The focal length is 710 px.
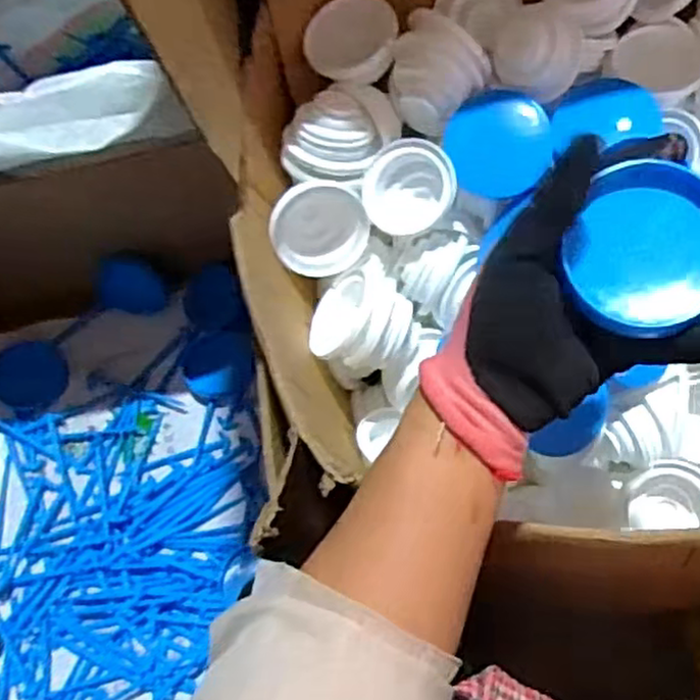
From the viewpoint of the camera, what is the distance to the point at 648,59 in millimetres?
547

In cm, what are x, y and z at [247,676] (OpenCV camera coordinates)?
(-4.0, 13.8, 30.7)

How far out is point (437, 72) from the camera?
20.97 inches

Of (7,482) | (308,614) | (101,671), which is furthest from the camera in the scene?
(7,482)

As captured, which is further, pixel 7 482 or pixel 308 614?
pixel 7 482

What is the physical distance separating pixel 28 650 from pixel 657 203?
769 millimetres

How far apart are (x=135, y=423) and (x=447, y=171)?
19.79 inches

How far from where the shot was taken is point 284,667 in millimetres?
292

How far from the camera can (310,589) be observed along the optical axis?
315mm

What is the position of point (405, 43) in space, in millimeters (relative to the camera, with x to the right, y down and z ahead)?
(48, -231, 549)

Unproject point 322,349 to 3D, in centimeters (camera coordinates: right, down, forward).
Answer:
(-1.5, 0.1, 55.1)

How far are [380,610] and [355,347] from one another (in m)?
0.245

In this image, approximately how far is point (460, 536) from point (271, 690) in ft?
0.323

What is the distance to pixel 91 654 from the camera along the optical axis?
78.8cm

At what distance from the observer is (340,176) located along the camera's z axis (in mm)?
565

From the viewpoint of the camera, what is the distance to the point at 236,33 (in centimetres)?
55.4

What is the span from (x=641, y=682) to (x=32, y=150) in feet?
2.448

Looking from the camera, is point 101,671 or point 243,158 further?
point 101,671

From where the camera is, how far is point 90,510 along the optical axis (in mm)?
845

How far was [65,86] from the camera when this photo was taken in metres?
0.710

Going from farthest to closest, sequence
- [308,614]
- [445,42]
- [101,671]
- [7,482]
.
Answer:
[7,482] > [101,671] > [445,42] > [308,614]

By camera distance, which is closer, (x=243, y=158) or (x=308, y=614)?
(x=308, y=614)

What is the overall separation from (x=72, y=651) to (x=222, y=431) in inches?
10.50
